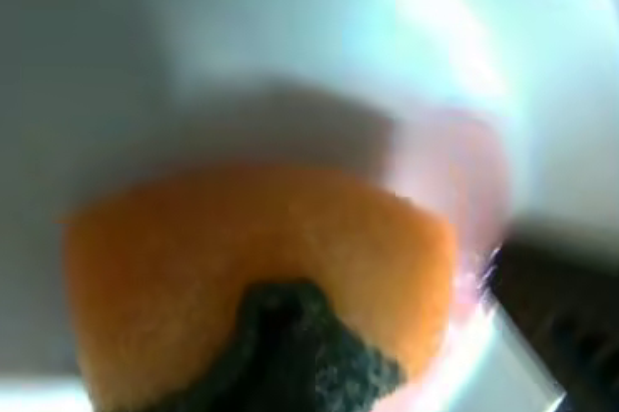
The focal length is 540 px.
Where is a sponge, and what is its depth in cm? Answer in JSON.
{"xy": [222, 229], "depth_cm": 8.6}
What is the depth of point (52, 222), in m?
0.09
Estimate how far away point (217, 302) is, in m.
0.09
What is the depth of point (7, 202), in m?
0.08
